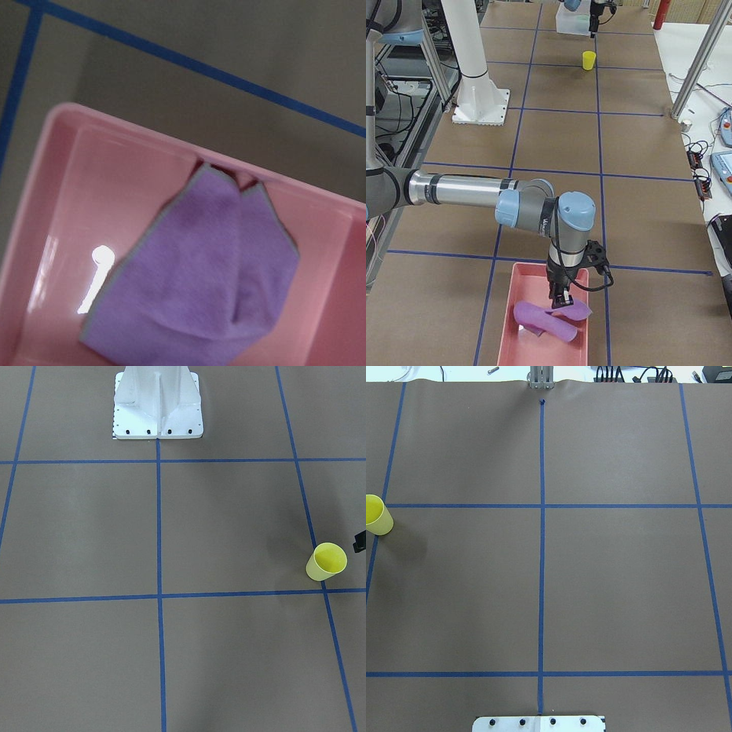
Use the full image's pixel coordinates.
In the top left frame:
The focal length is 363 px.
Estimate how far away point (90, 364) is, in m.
0.348
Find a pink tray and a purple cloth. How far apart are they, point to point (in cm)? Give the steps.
Pink tray: pixel (61, 197), depth ≈ 31.7 cm
Purple cloth: pixel (202, 291), depth ≈ 35.5 cm
Difference in the image plane ≈ 15.3 cm
Depth difference = 35.5 − 31.7 = 3.8 cm
Straight-line distance = √(difference in the image plane² + depth difference²) = √(15.3² + 3.8²) = 15.8 cm
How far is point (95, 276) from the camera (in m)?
0.337
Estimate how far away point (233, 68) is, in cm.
34.9
